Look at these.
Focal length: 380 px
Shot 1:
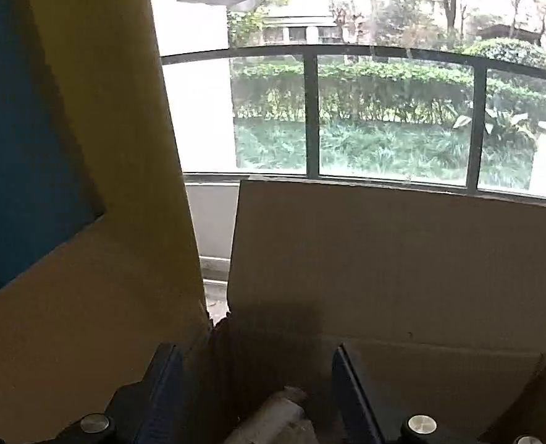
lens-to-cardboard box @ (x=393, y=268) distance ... 0.268 metres
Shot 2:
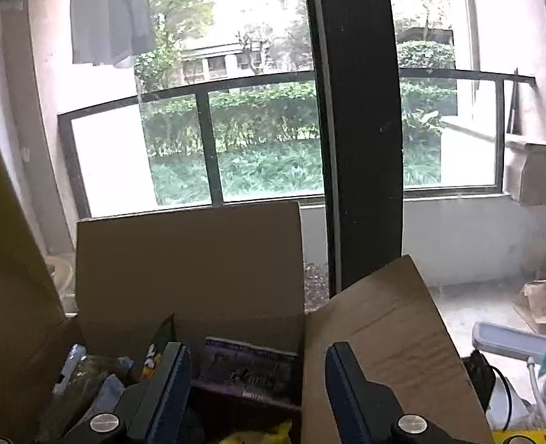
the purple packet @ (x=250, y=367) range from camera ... 0.375 metres
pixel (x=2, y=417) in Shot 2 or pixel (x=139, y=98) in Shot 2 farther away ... pixel (x=139, y=98) in Shot 2
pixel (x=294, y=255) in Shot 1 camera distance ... 0.288 metres
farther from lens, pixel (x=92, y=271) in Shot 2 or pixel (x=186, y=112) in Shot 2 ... pixel (x=186, y=112) in Shot 2
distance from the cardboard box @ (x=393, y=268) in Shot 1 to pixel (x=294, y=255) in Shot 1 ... 0.075 metres
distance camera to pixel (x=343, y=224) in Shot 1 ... 0.283 metres
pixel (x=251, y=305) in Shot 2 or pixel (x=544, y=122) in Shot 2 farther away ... pixel (x=544, y=122) in Shot 2
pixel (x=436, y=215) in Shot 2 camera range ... 1.804 metres
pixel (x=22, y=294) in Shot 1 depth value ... 0.159 metres
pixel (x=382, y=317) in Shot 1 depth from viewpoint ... 0.265 metres
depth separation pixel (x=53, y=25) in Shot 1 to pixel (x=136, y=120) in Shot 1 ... 0.050 metres
